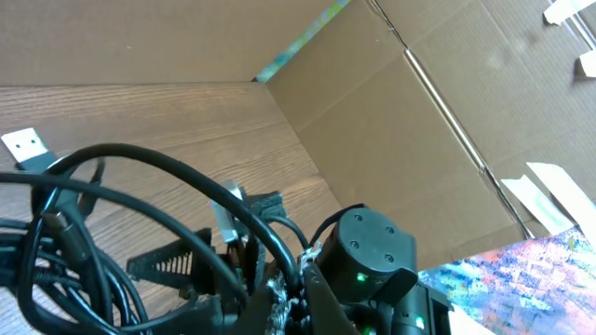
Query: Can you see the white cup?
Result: No.
Query: How far back from the lens is the cardboard wall at pixel (400,121), in centimeters?
Result: 87.9 centimeters.
